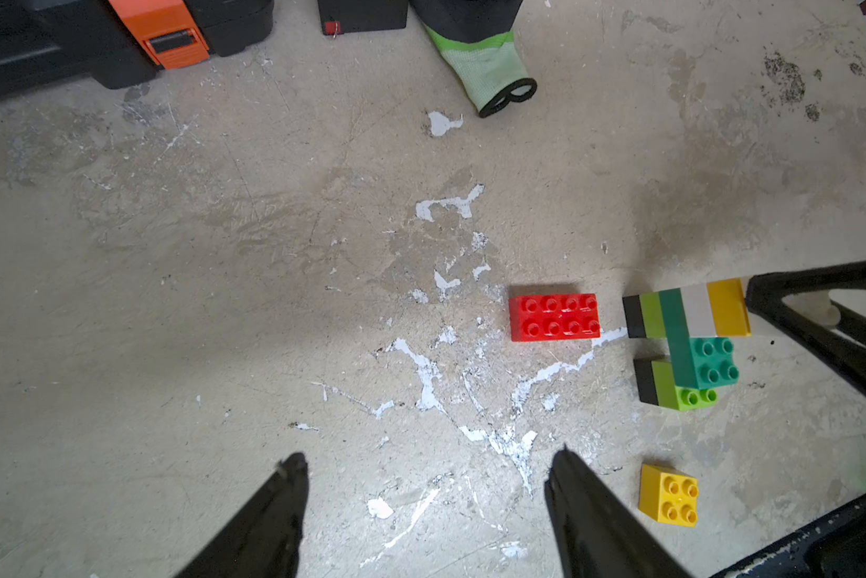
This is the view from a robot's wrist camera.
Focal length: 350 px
Need the vertical delta between the gripper's pointing axis and the loose yellow brick at 667,495 in gripper coordinates. Give it in inches.
Answer:
The loose yellow brick at 667,495 is 6.4 inches down.
What is the Euclidean distance from the gripper fingertips to the loose red lego brick at 554,316, in inches?
Answer:
7.4 inches.
Need the left-right offset of the loose yellow brick at 667,495 wrt the fingertips. Give it in inches.
Answer:
From here, 6.6 inches to the right.
Tell me how much farther the gripper must advance to line up with the loose yellow brick at 667,495. Give it in inches.
Answer:
3.9 inches forward.
